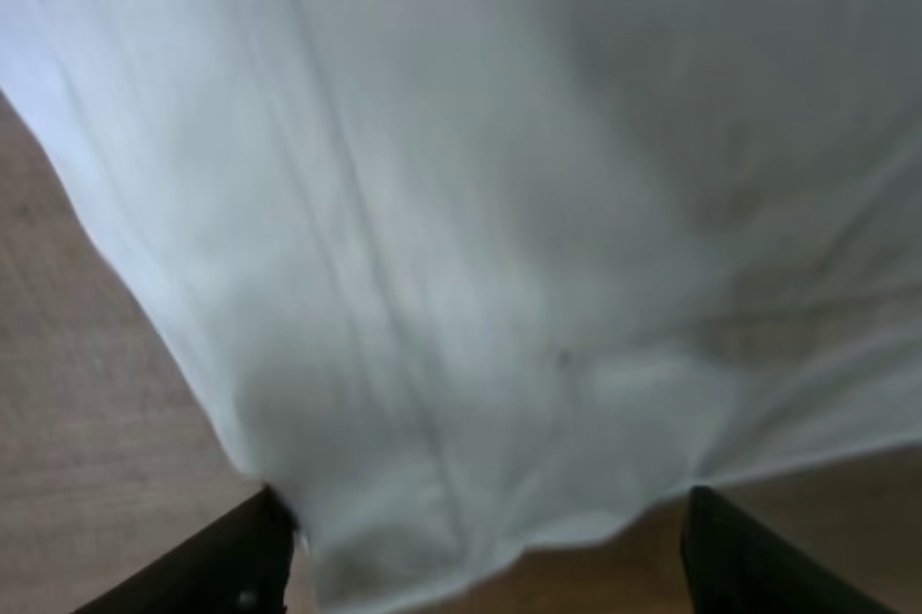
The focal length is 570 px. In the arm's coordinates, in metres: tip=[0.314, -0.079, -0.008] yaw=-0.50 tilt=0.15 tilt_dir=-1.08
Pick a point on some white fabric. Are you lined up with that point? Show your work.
White fabric: at (562, 254)
Going straight down, the gripper lands at: (483, 496)
Error right in the image ≈ 0.010 m
Error up in the image ≈ 0.046 m
Image right, in the arm's axes = (cos(yaw), sin(yaw)) = (cos(-0.50), sin(-0.50)) = (0.878, -0.479)
Image up, in the arm's axes = (-sin(yaw), cos(yaw)) = (0.479, 0.878)
Move = error right · image right + error up · image up = 0.010 · (0.878, -0.479) + 0.046 · (0.479, 0.878) = (0.031, 0.036) m
New position = tip + move = (0.314, -0.079) + (0.031, 0.036) = (0.345, -0.043) m
Distance to move = √(0.031² + 0.036²) = 0.048 m
Lined up (within 0.02 m)? 0.048 ≥ 0.02, so no
